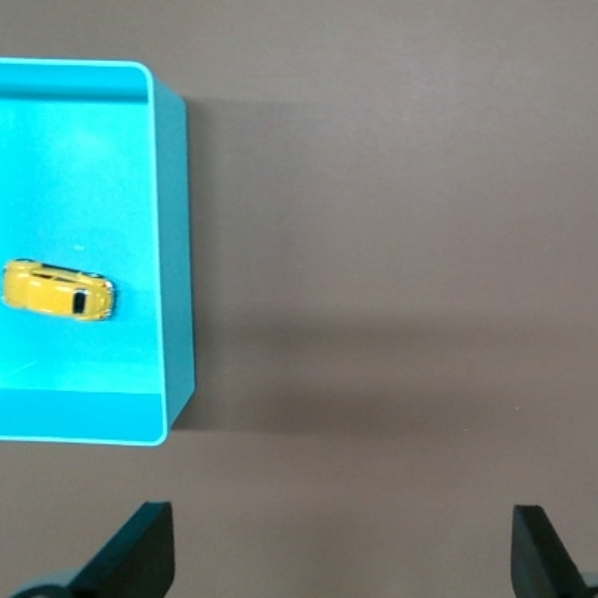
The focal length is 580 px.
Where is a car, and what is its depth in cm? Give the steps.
Position in the image: (56, 293)
Opposite edges: (3, 280), (113, 304)
Apparent size = √((113 − 3)² + (304 − 280)²) = 113 px
True size ≈ 10.4 cm
Depth = focal length × true size / apparent size = 580 × 10.4 / 113 = 53.4 cm
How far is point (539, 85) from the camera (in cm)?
54.2
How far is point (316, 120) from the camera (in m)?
0.550
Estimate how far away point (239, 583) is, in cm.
64.5
